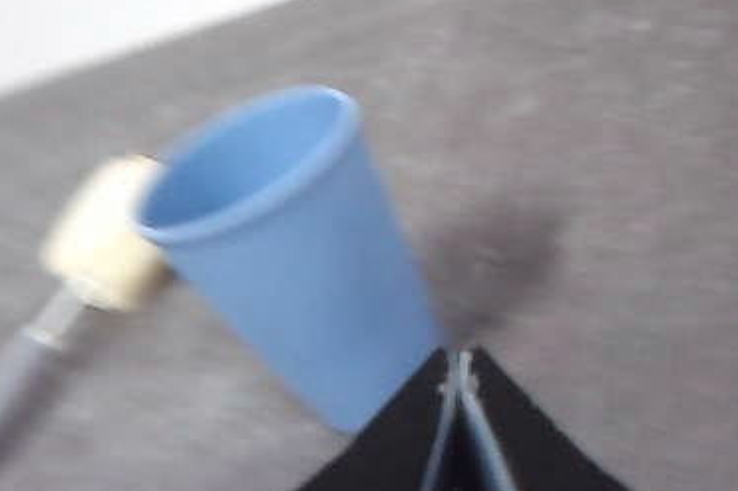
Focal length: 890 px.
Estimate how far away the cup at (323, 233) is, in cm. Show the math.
Actual size ~ 6.8 cm
Endpoints: (229, 325), (378, 182)
Apparent size = sqrt((378 - 229)**2 + (325 - 182)**2) = 207 px
Depth = focal length * actual size / apparent size = 890 * 6.8 / 207 = 29.2 cm
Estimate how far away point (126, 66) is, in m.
0.89
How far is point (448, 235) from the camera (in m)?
0.41
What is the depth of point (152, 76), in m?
0.83
